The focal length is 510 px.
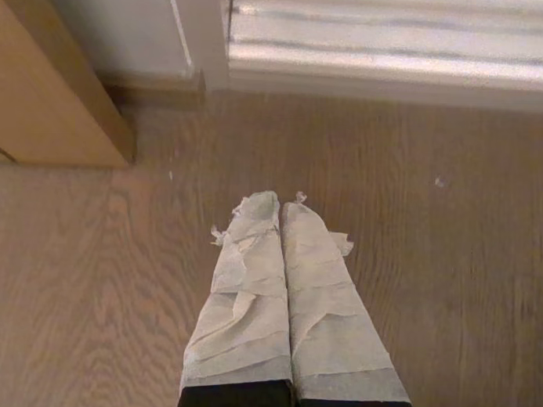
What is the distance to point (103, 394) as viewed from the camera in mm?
601

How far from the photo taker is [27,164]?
665mm

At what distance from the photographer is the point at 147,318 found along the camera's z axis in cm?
62.5

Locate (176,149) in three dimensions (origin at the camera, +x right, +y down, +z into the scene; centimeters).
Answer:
(-12.8, -7.1, 68.0)

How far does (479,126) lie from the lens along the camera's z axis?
704 mm

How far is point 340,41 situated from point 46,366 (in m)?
0.545

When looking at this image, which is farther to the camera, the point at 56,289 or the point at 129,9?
the point at 56,289

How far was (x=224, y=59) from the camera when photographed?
639 millimetres

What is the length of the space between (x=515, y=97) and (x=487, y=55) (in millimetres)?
73

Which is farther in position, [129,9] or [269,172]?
[269,172]

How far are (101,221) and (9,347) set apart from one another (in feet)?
0.645

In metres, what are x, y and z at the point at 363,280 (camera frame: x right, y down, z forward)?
(0.114, 0.097, 0.649)

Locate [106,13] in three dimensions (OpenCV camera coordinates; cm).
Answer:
(-16.9, -19.4, 52.0)

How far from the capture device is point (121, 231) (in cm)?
65.0

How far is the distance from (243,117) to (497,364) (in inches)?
17.54

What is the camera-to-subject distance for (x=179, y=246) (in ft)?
2.128

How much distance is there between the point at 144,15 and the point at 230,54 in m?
0.144

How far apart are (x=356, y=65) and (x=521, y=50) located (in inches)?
7.87

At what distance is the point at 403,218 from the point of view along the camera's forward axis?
2.199 ft

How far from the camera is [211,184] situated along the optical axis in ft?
2.200
